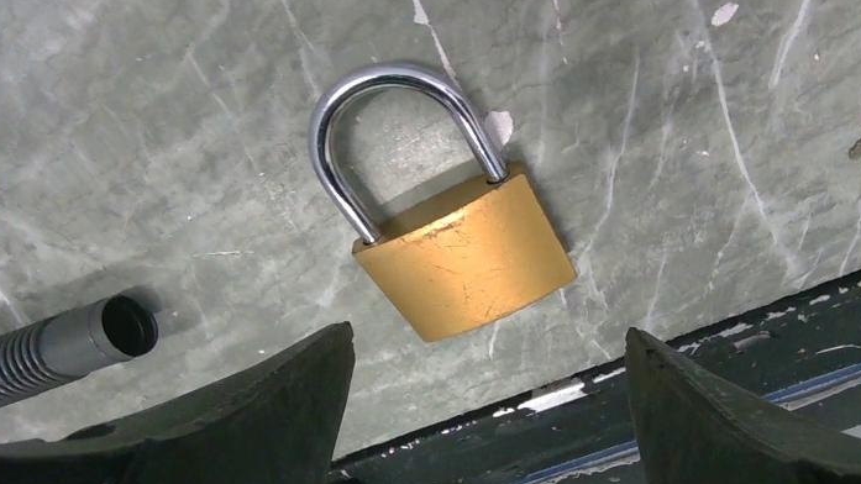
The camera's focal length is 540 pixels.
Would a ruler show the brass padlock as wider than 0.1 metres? No
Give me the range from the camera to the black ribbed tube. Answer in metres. That's 0.182 metres.
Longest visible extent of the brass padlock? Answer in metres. My estimate is 0.098 metres.
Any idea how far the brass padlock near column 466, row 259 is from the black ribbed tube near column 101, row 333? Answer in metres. About 0.128 metres, straight-line.
